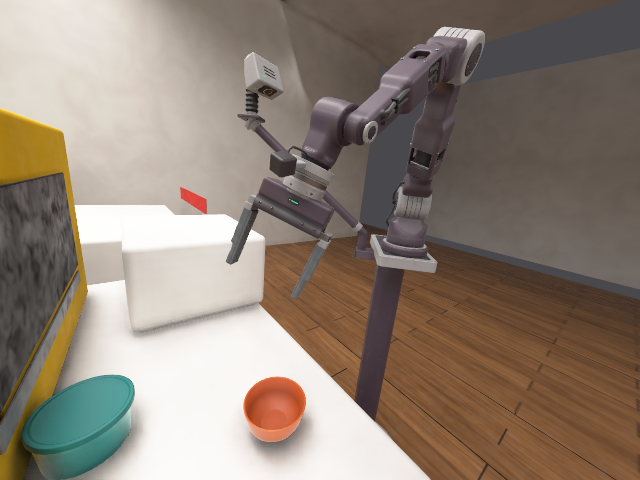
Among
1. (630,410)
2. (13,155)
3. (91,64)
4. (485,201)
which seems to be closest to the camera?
(13,155)

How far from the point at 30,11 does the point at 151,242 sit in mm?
3084

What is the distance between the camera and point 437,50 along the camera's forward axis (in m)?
0.335

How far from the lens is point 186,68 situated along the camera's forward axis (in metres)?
2.753

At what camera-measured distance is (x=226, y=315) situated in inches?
27.74

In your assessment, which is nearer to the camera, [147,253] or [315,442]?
[315,442]

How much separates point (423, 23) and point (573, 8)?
161.0 cm

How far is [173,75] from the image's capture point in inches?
106.23

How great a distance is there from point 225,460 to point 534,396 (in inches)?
76.54

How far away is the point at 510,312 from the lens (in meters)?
2.537

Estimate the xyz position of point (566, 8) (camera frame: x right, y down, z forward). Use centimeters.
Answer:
(282.7, -265.5, 283.8)

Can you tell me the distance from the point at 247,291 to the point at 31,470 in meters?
0.471

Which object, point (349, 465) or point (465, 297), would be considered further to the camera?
point (465, 297)

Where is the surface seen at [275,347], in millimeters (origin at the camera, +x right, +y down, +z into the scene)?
(-107, 259, 596)

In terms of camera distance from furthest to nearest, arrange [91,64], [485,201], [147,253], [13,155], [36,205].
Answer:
[485,201]
[91,64]
[147,253]
[36,205]
[13,155]

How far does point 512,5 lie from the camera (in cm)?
287.3

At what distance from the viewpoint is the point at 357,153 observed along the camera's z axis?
4677 mm

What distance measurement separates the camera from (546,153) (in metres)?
4.292

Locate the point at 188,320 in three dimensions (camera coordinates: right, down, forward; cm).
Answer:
(-35.4, 21.7, 66.6)

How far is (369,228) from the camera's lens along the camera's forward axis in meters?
6.207

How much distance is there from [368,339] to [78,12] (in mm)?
3545

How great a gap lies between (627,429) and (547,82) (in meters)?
5.174

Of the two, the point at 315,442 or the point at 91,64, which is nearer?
the point at 315,442
